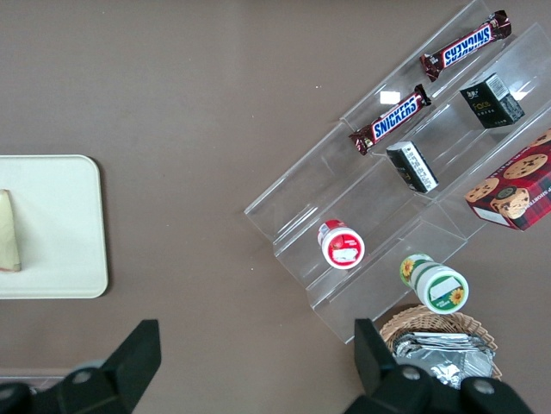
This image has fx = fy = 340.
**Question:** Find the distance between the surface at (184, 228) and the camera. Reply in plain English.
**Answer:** Judging by eye, the surface at (184, 228) is 606 mm from the camera.

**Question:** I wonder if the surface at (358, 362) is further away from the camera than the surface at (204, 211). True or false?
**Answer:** False.

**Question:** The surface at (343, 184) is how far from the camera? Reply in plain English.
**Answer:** The surface at (343, 184) lies at roughly 590 mm from the camera.

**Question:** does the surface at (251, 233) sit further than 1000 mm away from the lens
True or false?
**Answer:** False.

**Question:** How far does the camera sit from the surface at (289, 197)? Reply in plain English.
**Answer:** From the lens, the surface at (289, 197) is about 596 mm away.

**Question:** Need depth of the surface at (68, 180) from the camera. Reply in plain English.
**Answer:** The surface at (68, 180) sits 594 mm from the camera.

